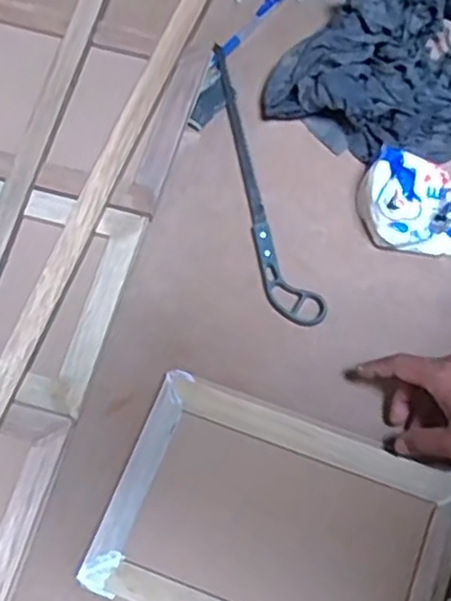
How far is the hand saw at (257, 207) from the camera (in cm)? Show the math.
Opposite edges: (213, 47), (322, 319)
Actual size ≈ 29.6 cm
Size in the image = √((322 - 213)² + (319 - 47)²) = 293 px
Focal length ≈ 710 px
Distance = focal length · actual size / size in the image = 710 · 29.6 / 293 = 71.7 cm
